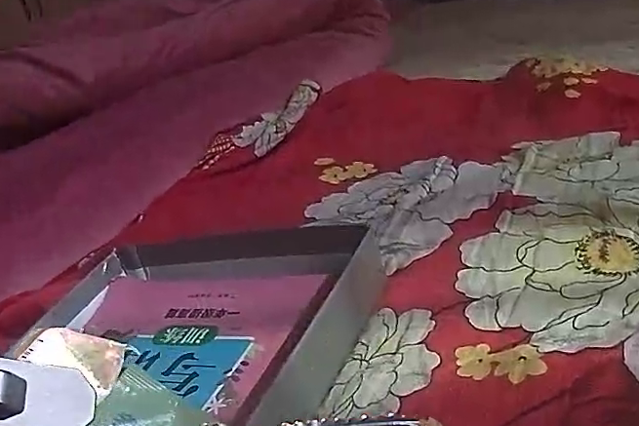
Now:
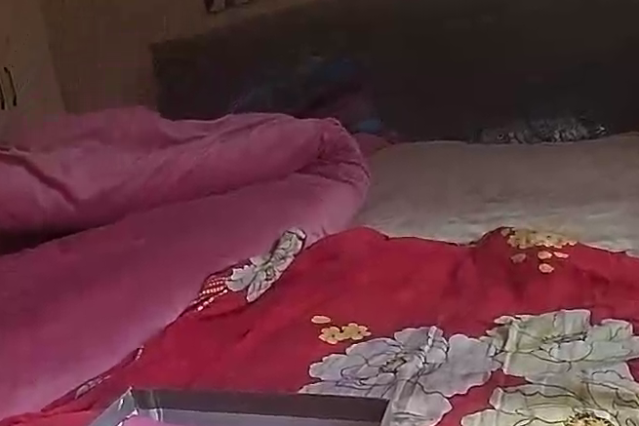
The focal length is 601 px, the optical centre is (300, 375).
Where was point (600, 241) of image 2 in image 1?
[635, 69]
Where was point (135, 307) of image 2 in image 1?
[135, 175]
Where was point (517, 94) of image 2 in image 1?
out of view
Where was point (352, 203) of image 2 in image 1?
[373, 55]
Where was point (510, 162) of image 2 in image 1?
[548, 9]
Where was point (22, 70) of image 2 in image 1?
out of view
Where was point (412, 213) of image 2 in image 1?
[440, 60]
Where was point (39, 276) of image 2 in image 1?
[42, 161]
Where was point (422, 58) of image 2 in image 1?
out of view
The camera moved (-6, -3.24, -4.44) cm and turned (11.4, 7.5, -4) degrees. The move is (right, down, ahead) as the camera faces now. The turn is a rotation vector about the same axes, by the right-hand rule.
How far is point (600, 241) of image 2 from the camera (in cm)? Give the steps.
In image 1: (635, 69)
Lens distortion: too large to triangulate
Depth by eye: about 71.8 cm
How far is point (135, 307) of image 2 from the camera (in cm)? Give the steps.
In image 1: (135, 175)
Lens distortion: too large to triangulate
Depth by eye: about 64.2 cm
